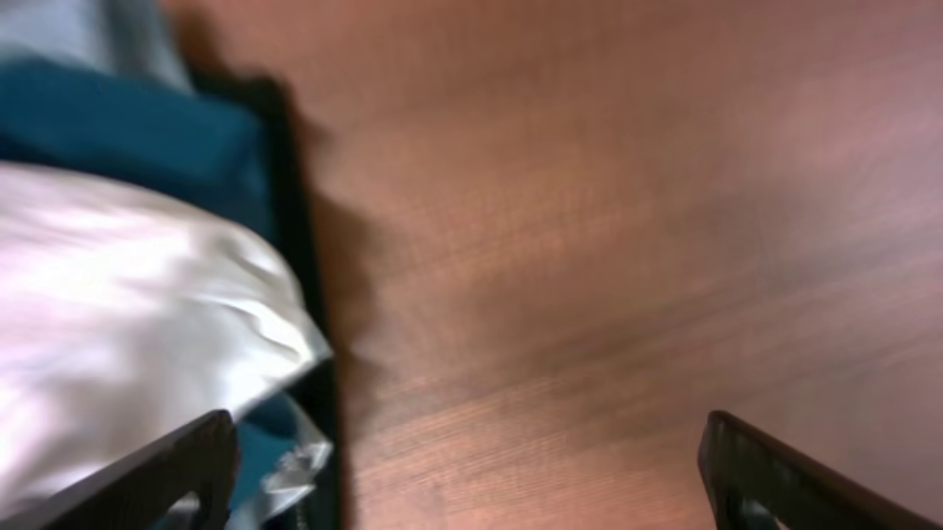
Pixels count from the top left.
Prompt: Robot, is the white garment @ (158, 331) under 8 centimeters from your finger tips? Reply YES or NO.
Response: NO

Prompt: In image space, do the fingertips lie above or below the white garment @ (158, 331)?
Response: below

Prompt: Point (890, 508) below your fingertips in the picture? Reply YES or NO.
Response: YES

